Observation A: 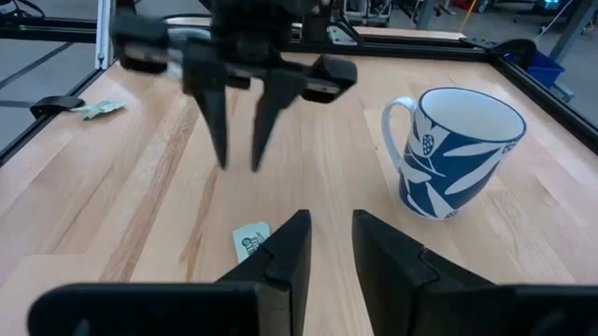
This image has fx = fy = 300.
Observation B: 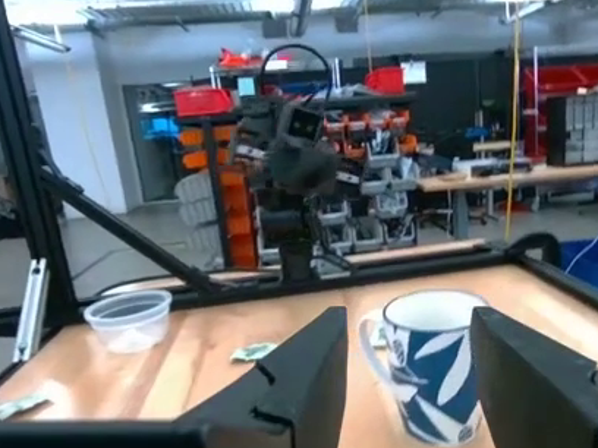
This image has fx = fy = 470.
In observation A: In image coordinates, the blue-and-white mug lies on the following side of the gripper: right.
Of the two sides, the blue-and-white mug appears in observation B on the right.
